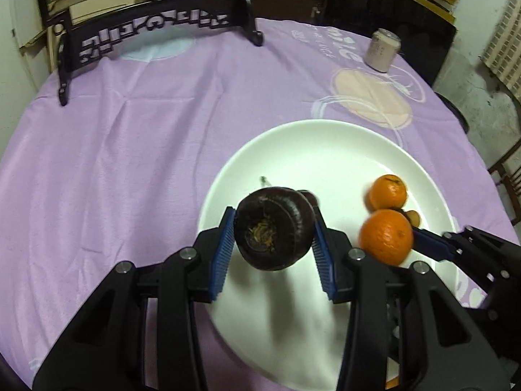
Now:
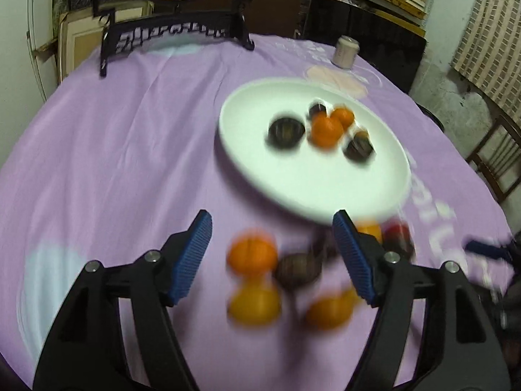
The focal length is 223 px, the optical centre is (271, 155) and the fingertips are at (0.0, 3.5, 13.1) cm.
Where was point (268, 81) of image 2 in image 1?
[286, 124]
